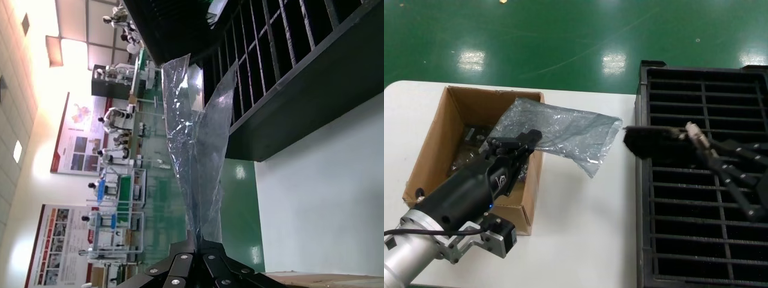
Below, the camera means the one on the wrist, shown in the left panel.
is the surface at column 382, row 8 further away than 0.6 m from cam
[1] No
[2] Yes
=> 1
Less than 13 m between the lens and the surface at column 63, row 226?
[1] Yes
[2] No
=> 1
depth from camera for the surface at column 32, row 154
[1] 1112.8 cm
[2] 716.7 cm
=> 2
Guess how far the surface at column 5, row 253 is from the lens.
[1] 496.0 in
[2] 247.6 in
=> 2
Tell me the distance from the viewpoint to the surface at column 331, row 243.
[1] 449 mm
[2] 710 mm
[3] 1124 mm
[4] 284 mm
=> 1
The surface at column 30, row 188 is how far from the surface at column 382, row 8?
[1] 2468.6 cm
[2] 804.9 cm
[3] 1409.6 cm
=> 2
